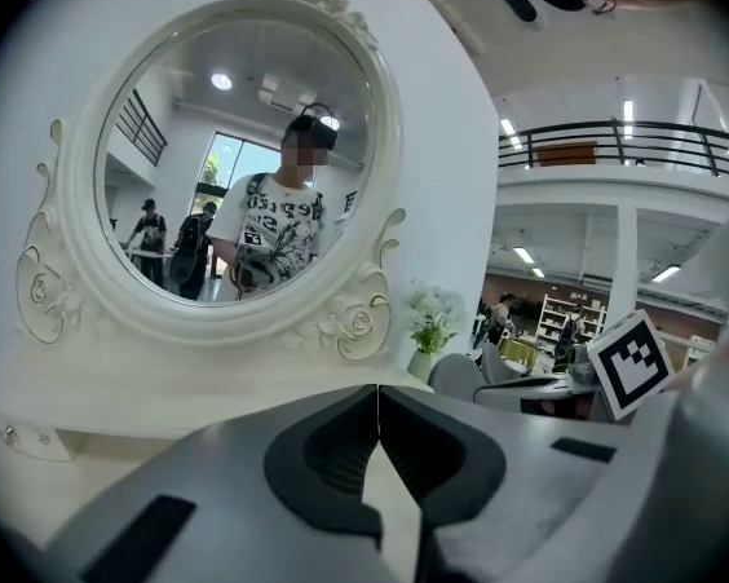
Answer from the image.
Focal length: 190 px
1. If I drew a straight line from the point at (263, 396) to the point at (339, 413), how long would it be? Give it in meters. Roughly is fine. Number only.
0.23
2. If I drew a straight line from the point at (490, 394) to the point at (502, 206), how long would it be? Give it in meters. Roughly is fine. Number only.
2.83
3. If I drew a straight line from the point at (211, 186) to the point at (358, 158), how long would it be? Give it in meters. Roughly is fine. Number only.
0.25
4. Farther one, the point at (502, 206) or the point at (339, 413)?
point at (502, 206)
